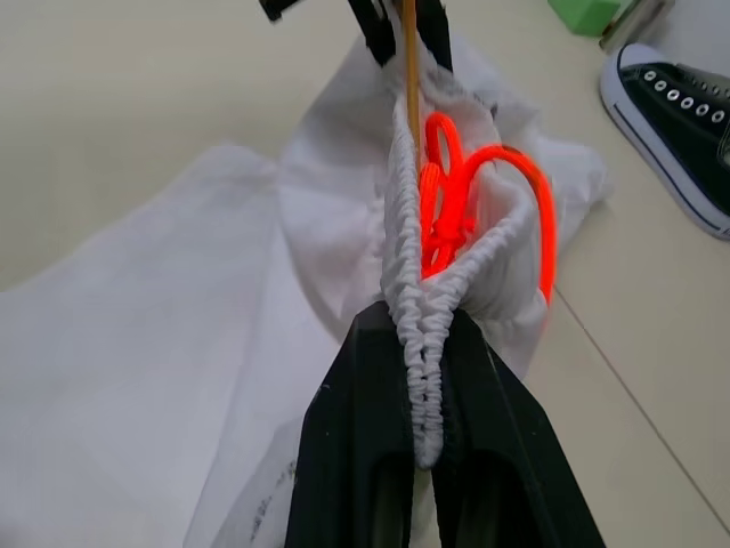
Tell me which of the point at x=598, y=91 and the point at x=663, y=170 sits nearer to the lens. Reply in plain English.

It looks like the point at x=663, y=170 is nearer.

So how far is the point at x=598, y=91 from the waistband at x=415, y=330? Reply in plain English.

About 58.7 cm.

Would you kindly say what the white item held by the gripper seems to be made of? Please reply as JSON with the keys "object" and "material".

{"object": "white item held by the gripper", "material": "fabric"}

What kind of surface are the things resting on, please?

A pale, cream-coloured floor

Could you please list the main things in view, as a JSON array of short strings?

["white cloth item with gathered elastic edge", "bright orange cord", "thin wooden-looking stick", "black gripper fingers", "dark sneaker with white sole", "green block-like object"]

What's farther from the viewpoint: the point at x=711, y=496 or the point at x=418, y=384? Reply in plain English.

It's the point at x=711, y=496.

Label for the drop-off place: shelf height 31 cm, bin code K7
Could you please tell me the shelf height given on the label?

31 cm

At what distance from the camera does the point at x=654, y=435 appear? Reply in plain English.

The camera is 29.2 cm from the point at x=654, y=435.

